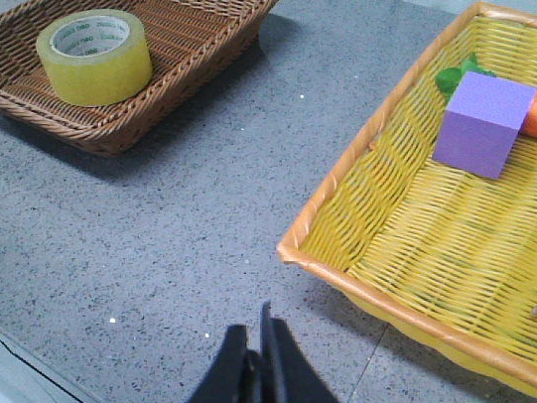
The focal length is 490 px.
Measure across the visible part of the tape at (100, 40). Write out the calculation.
Physical size ~ 10.5 cm
Opposite edges: (44, 68), (147, 46)
Size in pixels = sqrt((147 - 44)**2 + (68 - 46)**2) = 105 px
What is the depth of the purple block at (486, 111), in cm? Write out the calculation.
Physical size ~ 8.1 cm
Opposite edges: (462, 168), (500, 79)
Size in pixels = sqrt((500 - 462)**2 + (168 - 79)**2) = 97 px
Distance from the camera = focal length * physical size / size in pixels = 490 * 8.1 / 97 = 40.9 cm
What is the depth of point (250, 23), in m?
0.524
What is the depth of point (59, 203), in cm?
44.7
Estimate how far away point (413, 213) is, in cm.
41.2
